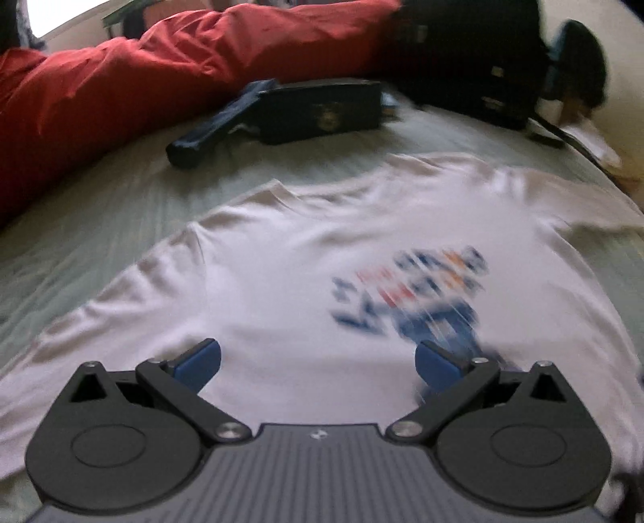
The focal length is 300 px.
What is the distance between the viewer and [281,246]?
0.867ft

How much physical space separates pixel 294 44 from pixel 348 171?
38.1 centimetres

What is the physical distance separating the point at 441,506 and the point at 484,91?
0.66 meters

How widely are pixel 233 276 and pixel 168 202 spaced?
0.556ft

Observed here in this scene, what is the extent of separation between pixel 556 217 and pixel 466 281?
0.568 feet

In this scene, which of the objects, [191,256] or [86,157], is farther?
[86,157]

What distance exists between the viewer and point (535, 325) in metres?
0.20

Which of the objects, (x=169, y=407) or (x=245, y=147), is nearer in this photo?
(x=169, y=407)

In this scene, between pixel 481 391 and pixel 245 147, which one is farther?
pixel 245 147

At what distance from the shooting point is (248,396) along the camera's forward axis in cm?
18.1

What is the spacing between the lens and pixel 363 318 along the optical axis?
216 millimetres

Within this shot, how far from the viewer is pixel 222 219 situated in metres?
0.29

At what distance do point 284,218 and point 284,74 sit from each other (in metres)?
0.43

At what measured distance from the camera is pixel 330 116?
16.00 inches

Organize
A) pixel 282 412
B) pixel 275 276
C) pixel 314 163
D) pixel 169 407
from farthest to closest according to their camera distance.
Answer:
pixel 314 163, pixel 275 276, pixel 282 412, pixel 169 407

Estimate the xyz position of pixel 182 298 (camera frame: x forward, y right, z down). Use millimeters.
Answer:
(232, -114, 23)

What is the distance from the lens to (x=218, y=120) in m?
0.38

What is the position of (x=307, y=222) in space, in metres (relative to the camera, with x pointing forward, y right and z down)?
(0.283, -0.011, -0.046)

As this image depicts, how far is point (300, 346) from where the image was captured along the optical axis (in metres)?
0.20

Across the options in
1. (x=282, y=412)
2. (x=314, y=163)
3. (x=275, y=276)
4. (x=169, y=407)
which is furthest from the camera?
(x=314, y=163)

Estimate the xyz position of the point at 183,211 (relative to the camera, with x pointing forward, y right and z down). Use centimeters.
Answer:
(31.8, -15.6, -6.8)

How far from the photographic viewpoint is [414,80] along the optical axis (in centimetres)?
50.8

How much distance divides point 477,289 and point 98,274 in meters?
0.37
